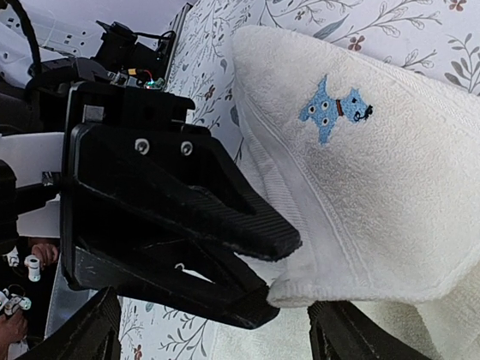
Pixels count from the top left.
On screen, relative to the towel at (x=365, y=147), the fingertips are lower.
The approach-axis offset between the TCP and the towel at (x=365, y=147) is 2 inches.
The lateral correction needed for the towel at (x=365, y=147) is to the right.
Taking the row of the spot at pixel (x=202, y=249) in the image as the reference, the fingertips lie below it.
